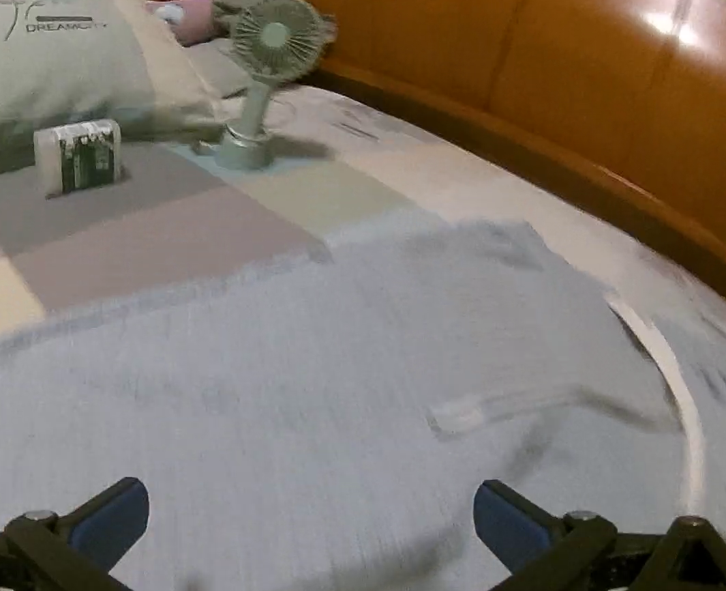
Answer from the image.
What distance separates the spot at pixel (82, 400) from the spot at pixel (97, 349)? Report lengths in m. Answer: 0.040 m
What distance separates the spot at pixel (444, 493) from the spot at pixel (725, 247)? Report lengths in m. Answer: 0.653 m
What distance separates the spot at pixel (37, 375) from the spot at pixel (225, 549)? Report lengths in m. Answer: 0.152 m
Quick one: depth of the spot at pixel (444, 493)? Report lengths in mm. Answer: 253 mm
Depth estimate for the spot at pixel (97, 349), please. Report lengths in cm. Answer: 27.4 cm
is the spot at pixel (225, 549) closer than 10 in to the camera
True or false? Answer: True
